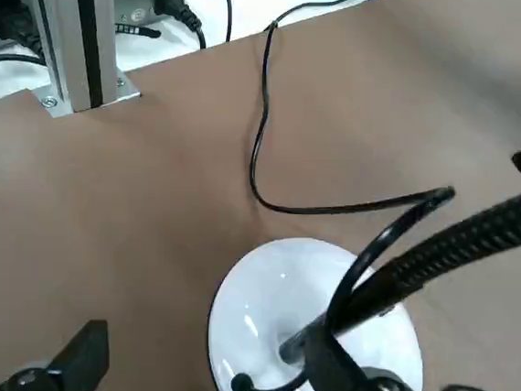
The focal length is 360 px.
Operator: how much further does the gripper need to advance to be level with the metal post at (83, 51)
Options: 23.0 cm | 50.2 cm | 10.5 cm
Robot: 10.5 cm
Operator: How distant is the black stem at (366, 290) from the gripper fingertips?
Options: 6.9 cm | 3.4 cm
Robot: 6.9 cm
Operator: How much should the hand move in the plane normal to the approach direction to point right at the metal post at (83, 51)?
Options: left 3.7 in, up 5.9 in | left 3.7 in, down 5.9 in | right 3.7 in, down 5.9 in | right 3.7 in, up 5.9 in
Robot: left 3.7 in, up 5.9 in
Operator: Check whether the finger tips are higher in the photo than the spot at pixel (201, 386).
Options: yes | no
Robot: yes
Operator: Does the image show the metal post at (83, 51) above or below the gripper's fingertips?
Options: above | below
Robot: above
